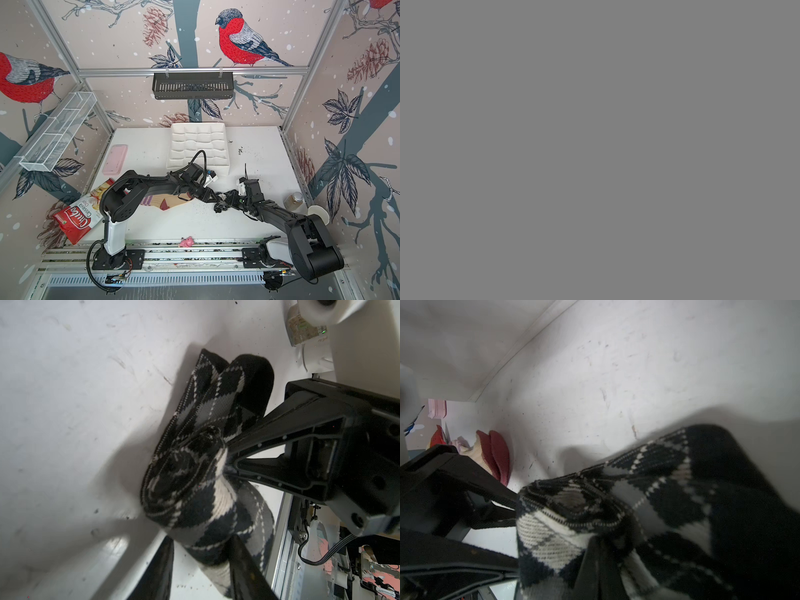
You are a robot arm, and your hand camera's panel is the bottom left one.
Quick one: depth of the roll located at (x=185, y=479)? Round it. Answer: The camera is 8 centimeters from the roll located at (x=185, y=479).
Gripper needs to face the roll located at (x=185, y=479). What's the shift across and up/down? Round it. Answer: Translate 1 centimeter left and 4 centimeters up.
